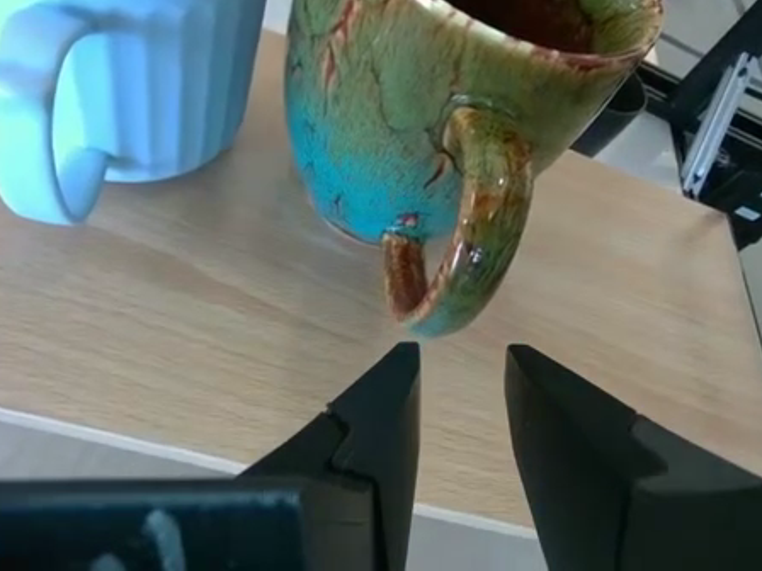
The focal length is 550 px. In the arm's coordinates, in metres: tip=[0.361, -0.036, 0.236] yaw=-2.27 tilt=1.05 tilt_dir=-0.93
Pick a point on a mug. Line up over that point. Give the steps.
Mug: pixel (113, 41)
Where the gripper would land: (349, 480)
Gap right in the image ≈ -0.089 m
Gap up in the image ≈ 0.075 m
Image right, in the arm's axes = (cos(yaw), sin(yaw)) = (cos(-2.27), sin(-2.27)) = (-0.644, -0.765)
Image up, in the arm's axes = (-sin(yaw), cos(yaw)) = (0.765, -0.644)
Move = gap right × image right + gap up × image up = -0.089 × (-0.644, -0.765) + 0.075 × (0.765, -0.644) = (0.115, 0.020) m
Target = tip + move = (0.361, -0.036) + (0.115, 0.020) = (0.476, -0.016) m
Distance to move = √(0.115² + 0.020²) = 0.117 m
Already lined up (within 0.02 m)? 0.117 ≥ 0.02, so no
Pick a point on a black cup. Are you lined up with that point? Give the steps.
Black cup: pixel (631, 97)
Where the gripper would land: (349, 480)
Gap right in the image ≈ 0.185 m
Gap up in the image ≈ 0.289 m
Image right, in the arm's axes = (cos(yaw), sin(yaw)) = (cos(-2.27), sin(-2.27)) = (-0.644, -0.765)
Image up, in the arm's axes = (-sin(yaw), cos(yaw)) = (0.765, -0.644)
Move = gap right × image right + gap up × image up = 0.185 × (-0.644, -0.765) + 0.289 × (0.765, -0.644) = (0.102, -0.328) m
Target = tip + move = (0.361, -0.036) + (0.102, -0.328) = (0.463, -0.364) m
Distance to move = √(0.102² + (-0.328)²) = 0.343 m
Lined up (within 0.02 m)? 0.343 ≥ 0.02, so no
